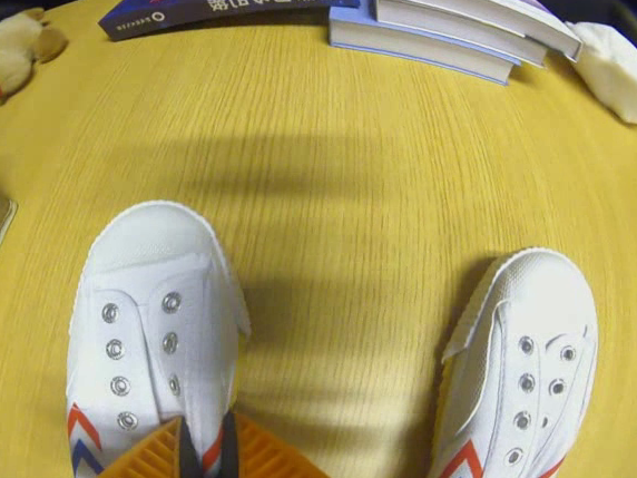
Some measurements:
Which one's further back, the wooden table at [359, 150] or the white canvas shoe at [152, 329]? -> The wooden table.
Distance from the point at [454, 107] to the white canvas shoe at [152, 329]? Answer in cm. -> 26.0 centimeters.
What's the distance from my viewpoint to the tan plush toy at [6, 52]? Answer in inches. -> 9.9 inches.
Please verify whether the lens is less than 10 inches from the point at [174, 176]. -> Yes.
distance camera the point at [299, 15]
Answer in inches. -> 12.3 inches.
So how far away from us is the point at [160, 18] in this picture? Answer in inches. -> 11.1 inches.
